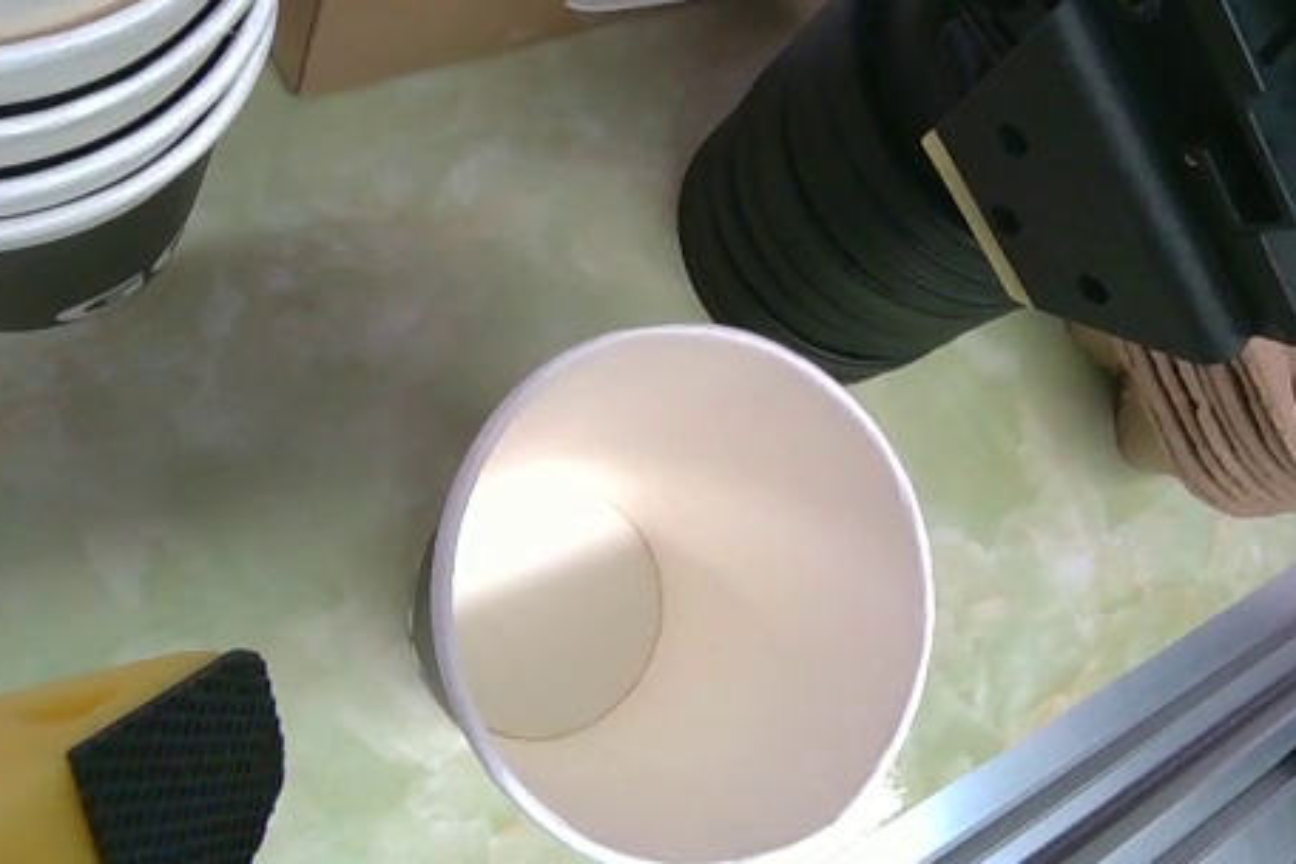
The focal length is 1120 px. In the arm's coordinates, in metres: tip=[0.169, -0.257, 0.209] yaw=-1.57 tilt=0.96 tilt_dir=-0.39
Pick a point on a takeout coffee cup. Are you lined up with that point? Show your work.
Takeout coffee cup: at (675, 592)
Going straight down, the gripper lands at: (409, 674)
Gap right in the picture: about 0.061 m
Gap up in the picture: about 0.022 m
Picture right, in the arm's axes = (cos(yaw), sin(yaw)) = (cos(-1.57), sin(-1.57)) = (0.001, -1.000)
Picture up, in the arm's axes = (-sin(yaw), cos(yaw)) = (1.000, 0.001)
Move = gap right * picture right + gap up * picture up = 0.061 * (0.001, -1.000) + 0.022 * (1.000, 0.001) = (0.022, -0.061) m
New position = tip + move = (0.169, -0.257) + (0.022, -0.061) = (0.191, -0.318) m
Distance to move = sqrt(0.022^2 + (-0.061)^2) = 0.065 m
Lined up (within 0.02 m)? 0.065 >= 0.02, so no
